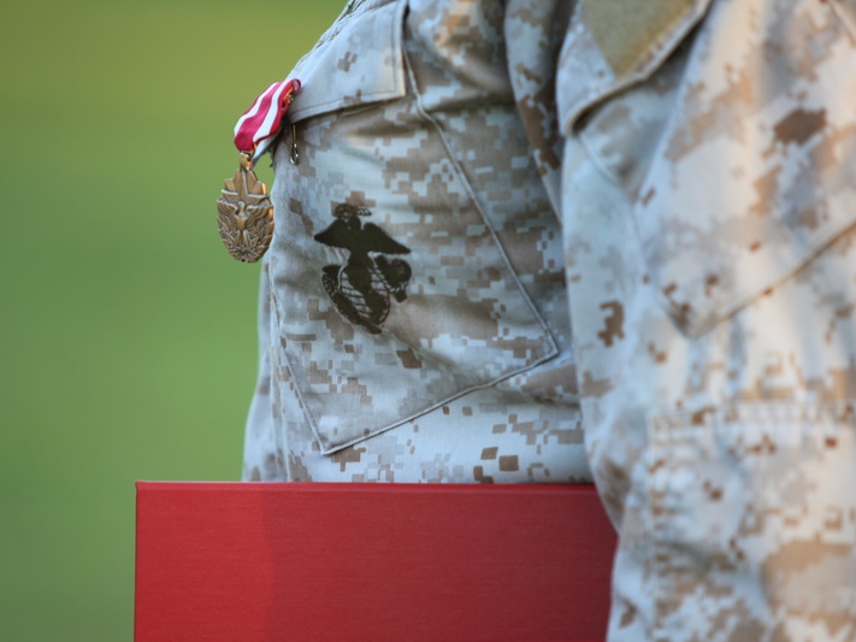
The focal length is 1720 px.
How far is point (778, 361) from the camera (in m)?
0.484
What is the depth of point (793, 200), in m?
0.493
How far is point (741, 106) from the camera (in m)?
0.497
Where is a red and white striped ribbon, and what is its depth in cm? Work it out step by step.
Position in the image: (265, 116)
Opposite edges: (237, 148), (294, 80)
Apparent size = sqrt((294 - 237)^2 + (148 - 80)^2) = 89 px
True size: about 3.3 cm
Depth = focal length * true size / apparent size = 1720 * 3.3 / 89 = 63.8 cm
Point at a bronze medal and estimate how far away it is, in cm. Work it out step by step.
Position in the image: (245, 186)
Opposite edges: (237, 258), (276, 82)
Apparent size = sqrt((276 - 237)^2 + (258 - 82)^2) = 180 px
True size: about 7.1 cm
Depth = focal length * true size / apparent size = 1720 * 7.1 / 180 = 67.8 cm
